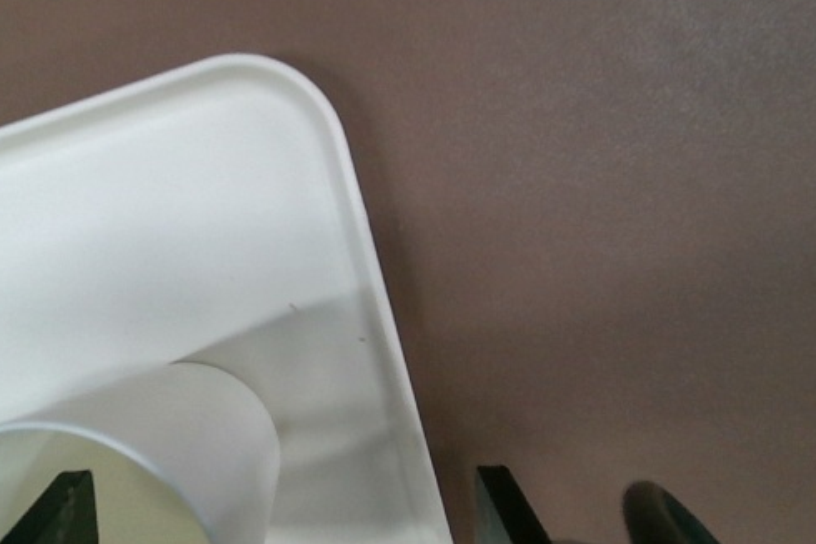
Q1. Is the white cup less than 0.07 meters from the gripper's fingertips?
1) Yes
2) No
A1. 1

